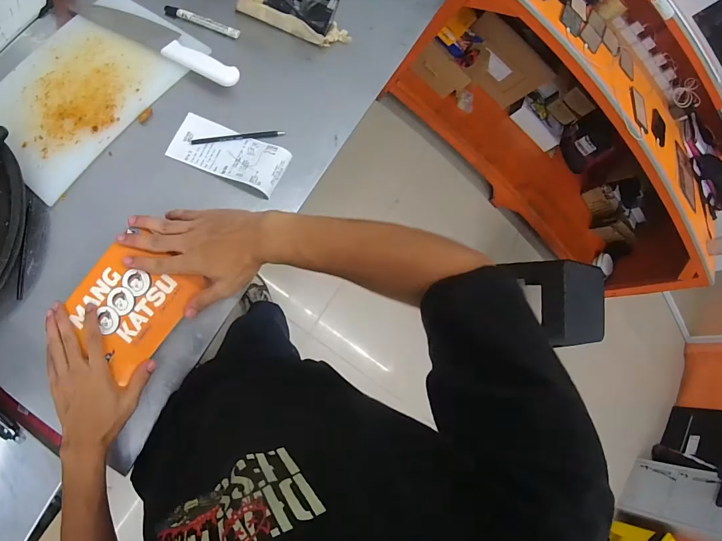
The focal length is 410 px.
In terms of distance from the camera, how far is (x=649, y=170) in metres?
1.130

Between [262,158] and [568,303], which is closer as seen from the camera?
[262,158]

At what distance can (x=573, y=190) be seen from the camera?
189.4cm

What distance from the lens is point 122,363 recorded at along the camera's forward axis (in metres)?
0.399

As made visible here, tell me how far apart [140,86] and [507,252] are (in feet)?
4.960

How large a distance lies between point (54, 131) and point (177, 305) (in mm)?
331

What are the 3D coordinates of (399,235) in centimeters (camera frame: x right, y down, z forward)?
(3.8, -3.3, 39.6)

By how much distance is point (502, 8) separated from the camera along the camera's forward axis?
3.300ft

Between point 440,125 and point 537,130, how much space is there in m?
0.541

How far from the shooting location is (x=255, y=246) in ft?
1.349

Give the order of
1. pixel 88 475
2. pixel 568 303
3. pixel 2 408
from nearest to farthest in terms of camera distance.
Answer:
pixel 88 475 → pixel 2 408 → pixel 568 303

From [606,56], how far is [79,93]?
1482mm

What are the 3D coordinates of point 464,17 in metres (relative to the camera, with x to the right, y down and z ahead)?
(0.468, -1.010, 1.391)

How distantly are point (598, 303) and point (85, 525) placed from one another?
159.0 cm

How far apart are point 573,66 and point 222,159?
110.3 cm

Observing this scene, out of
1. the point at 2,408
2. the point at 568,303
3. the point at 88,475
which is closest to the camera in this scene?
the point at 88,475

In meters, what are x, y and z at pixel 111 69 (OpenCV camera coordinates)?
(-0.362, -0.321, 0.485)

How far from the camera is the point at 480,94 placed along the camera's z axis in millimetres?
1669

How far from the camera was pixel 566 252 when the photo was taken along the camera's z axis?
1756 mm

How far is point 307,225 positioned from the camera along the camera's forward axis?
1.351 feet

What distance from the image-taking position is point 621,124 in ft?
3.487

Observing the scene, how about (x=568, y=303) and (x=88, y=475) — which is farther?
(x=568, y=303)
